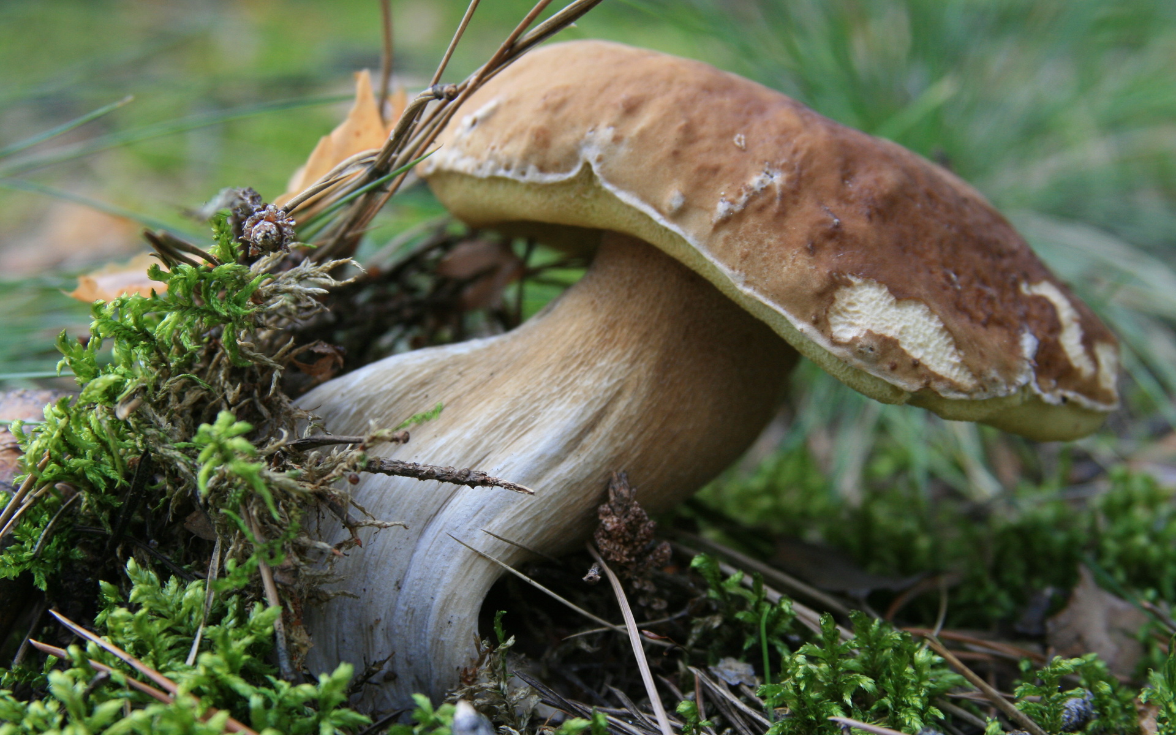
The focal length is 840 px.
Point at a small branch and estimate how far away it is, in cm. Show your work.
Position in the image: (147, 689)
Endpoints: (29, 642), (255, 734)
Span in the image = √((255 - 29)² + (734 - 642)²) = 244 px
Real span ≈ 3.4 cm
Distance = focal length × real span / span in the image = 840 × 3.4 / 244 = 11.7 cm
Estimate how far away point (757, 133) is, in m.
0.140
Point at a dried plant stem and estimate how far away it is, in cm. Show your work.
Position in the image: (441, 474)
Endpoints: (365, 465), (534, 490)
Span in the image = √((534 - 365)² + (490 - 465)²) = 171 px
Real span ≈ 2.7 cm
Distance = focal length × real span / span in the image = 840 × 2.7 / 171 = 13.3 cm
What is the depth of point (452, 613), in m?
0.142
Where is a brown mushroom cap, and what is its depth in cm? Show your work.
Position in the image: (791, 229)
Endpoints: (475, 93), (1115, 380)
Span in the image = √((1115 - 475)² + (380 - 93)²) = 701 px
Real span ≈ 11.8 cm
Distance = focal length × real span / span in the image = 840 × 11.8 / 701 = 14.1 cm
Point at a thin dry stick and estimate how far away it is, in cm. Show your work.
Position in the image: (549, 593)
Endpoints: (446, 534), (669, 647)
Span in the image = √((669 - 446)² + (647 - 534)²) = 250 px
Real span ≈ 4.2 cm
Distance = focal length × real span / span in the image = 840 × 4.2 / 250 = 14.1 cm
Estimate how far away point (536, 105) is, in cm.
14.5
